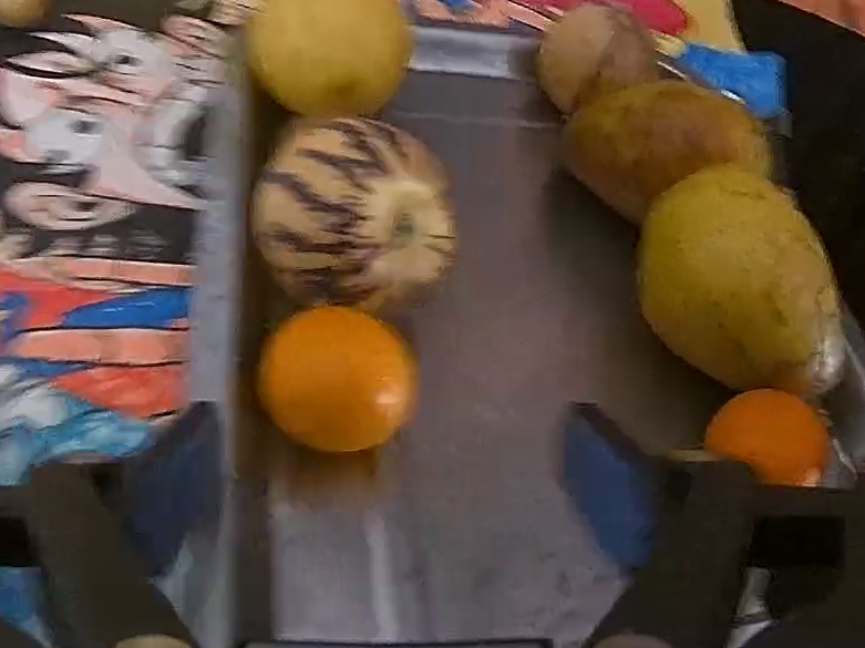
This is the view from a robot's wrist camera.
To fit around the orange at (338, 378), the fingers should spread 3.5 centimetres.
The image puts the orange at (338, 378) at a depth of 17.4 centimetres.
